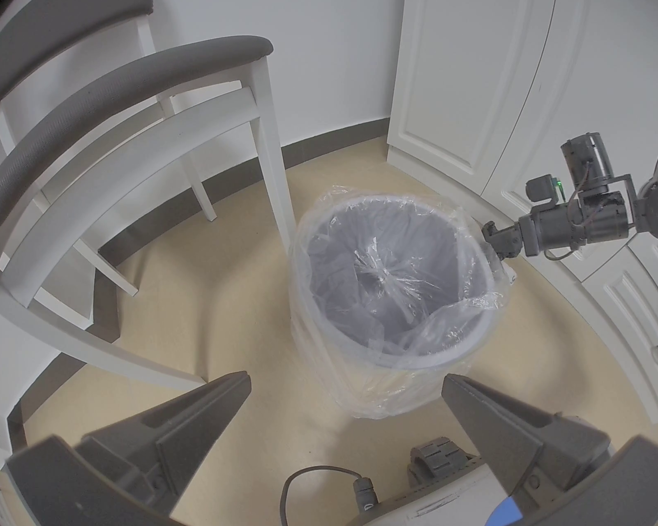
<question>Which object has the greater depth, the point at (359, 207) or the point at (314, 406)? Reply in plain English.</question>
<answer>the point at (314, 406)</answer>
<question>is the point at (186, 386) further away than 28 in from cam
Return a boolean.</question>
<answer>false</answer>
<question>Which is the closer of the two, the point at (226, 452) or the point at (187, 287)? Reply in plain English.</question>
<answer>Should be the point at (226, 452).</answer>
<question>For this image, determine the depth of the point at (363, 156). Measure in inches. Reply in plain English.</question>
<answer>I'd say 33.1 in.</answer>
